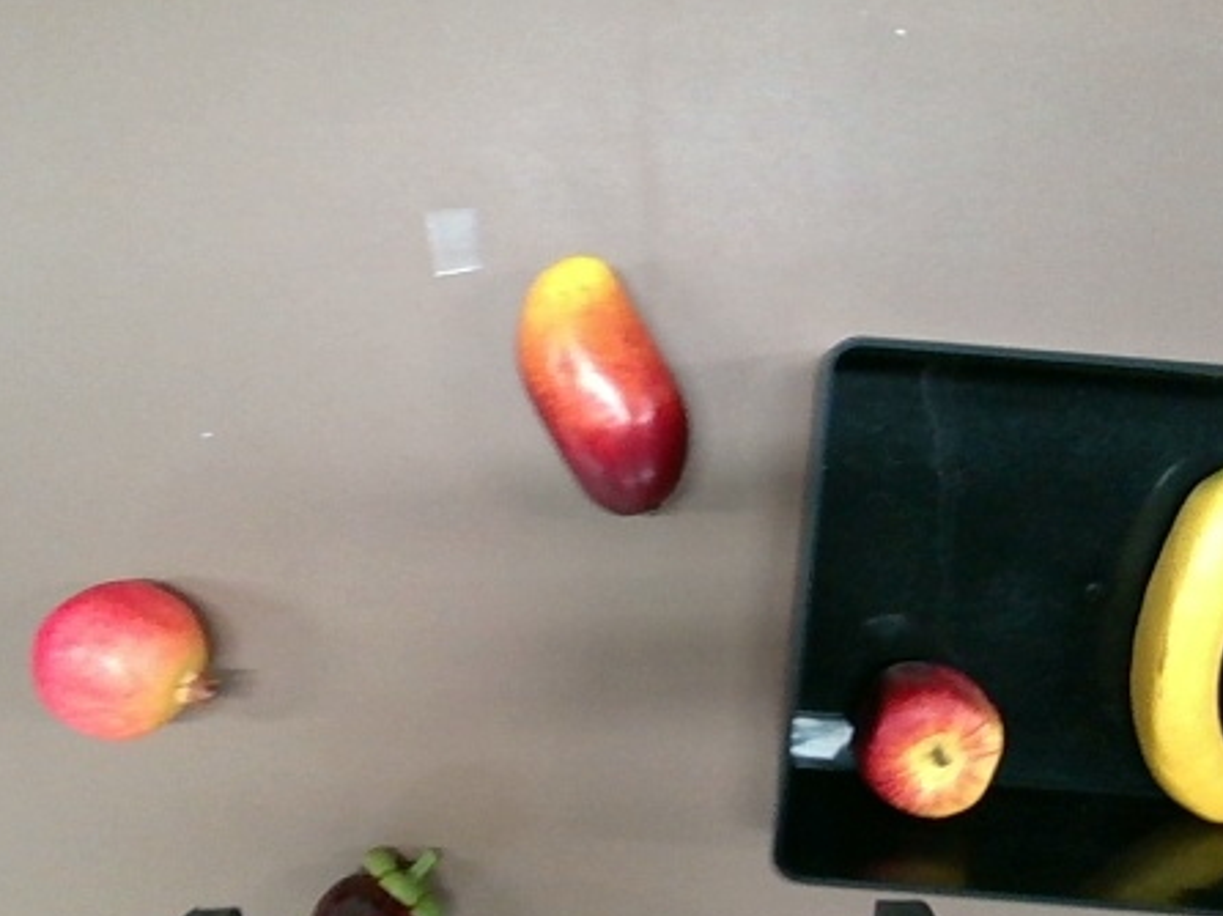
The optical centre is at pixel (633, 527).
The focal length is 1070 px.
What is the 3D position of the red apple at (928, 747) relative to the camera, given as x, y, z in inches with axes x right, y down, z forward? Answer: 5.4, 4.0, 19.4
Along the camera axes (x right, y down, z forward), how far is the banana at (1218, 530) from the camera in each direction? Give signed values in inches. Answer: 10.7, 0.1, 19.4
